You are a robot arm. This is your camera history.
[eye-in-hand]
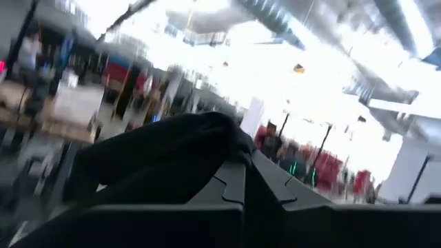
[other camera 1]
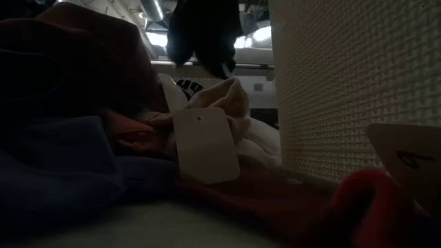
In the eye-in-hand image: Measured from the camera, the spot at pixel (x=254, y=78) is 14.1 feet away.
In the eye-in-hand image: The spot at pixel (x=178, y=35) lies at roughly 14.5 feet from the camera.
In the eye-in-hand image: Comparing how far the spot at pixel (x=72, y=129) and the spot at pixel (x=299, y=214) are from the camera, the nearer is the spot at pixel (x=299, y=214).
